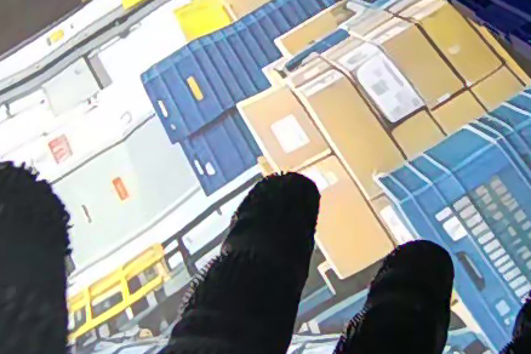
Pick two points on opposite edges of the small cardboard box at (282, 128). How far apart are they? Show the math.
Physical size ≈ 5.3 cm
Edges: (257, 143), (308, 114)
Apparent size = √((308 - 257)² + (143 - 114)²) = 59 px
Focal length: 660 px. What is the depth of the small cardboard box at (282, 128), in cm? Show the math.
Distance from the camera = focal length × physical size / apparent size = 660 × 5.3 / 59 = 59.3 cm
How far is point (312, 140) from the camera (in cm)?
59.6
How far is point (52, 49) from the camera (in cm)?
71.3
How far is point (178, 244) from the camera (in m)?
0.582
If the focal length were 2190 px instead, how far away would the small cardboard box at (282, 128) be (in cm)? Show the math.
Distance from the camera = focal length × physical size / apparent size = 2190 × 5.3 / 59 = 196.7 cm
